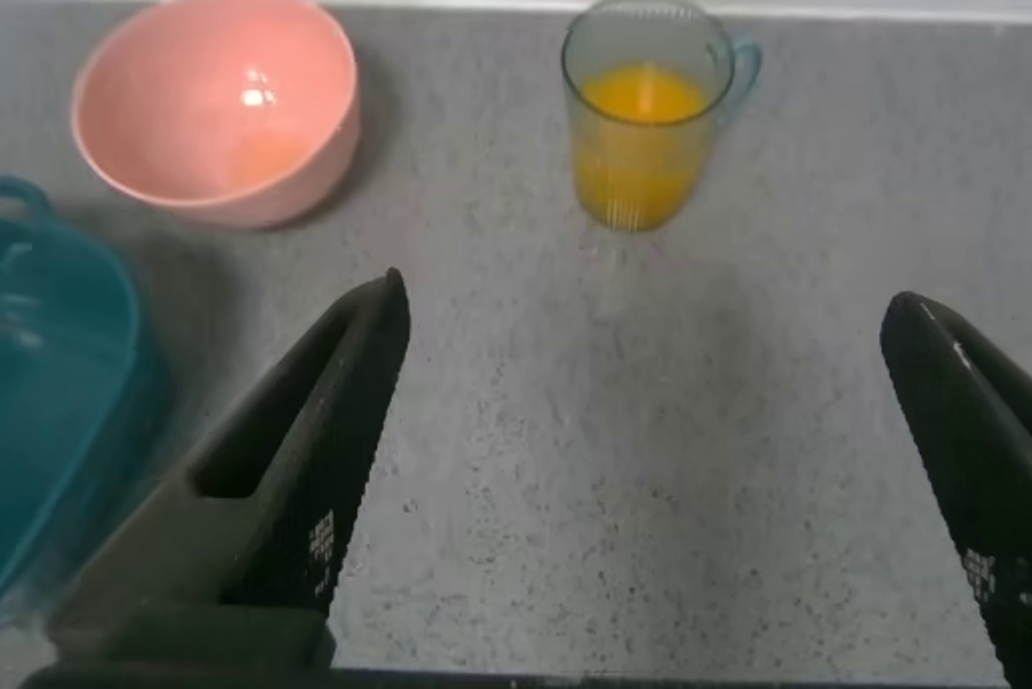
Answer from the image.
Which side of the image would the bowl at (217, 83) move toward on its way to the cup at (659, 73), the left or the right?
Right
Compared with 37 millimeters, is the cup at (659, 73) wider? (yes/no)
Yes
